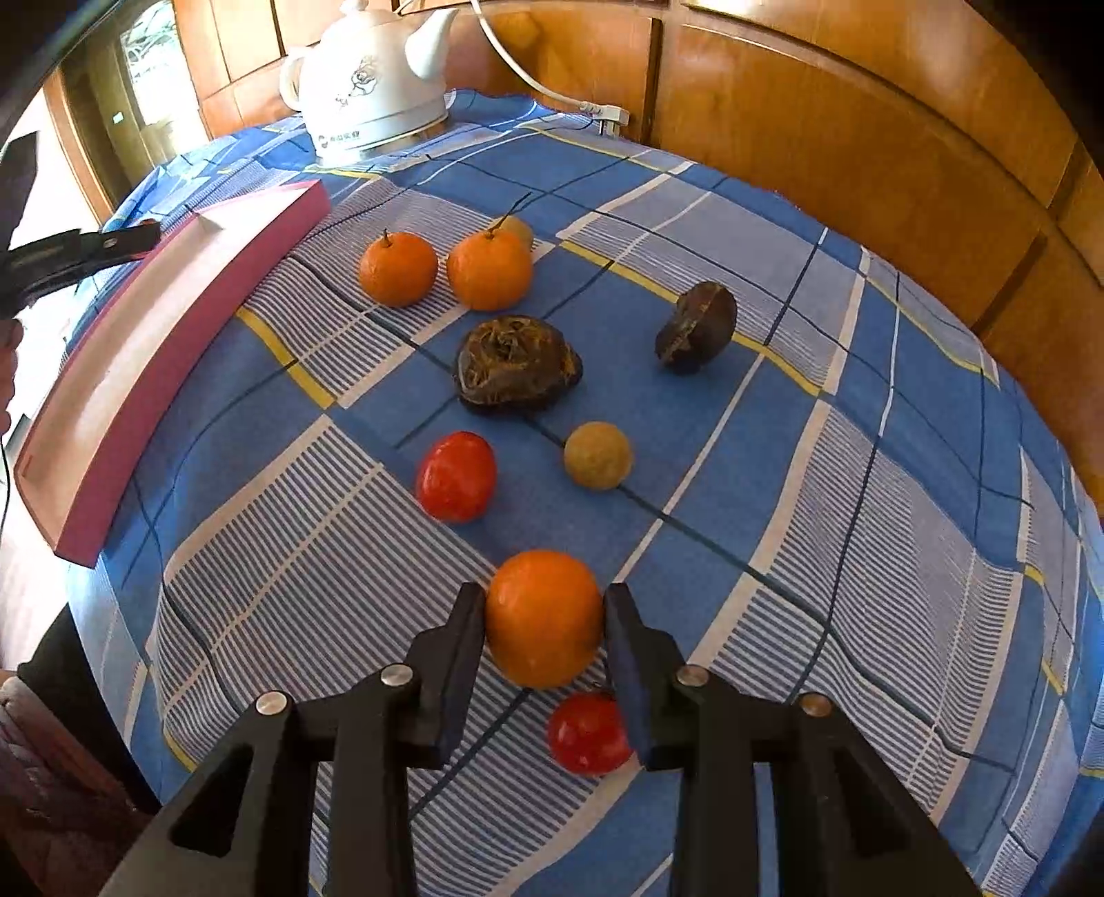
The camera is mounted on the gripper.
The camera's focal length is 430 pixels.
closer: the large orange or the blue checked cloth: large orange
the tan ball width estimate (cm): 2.4
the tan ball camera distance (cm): 14.1
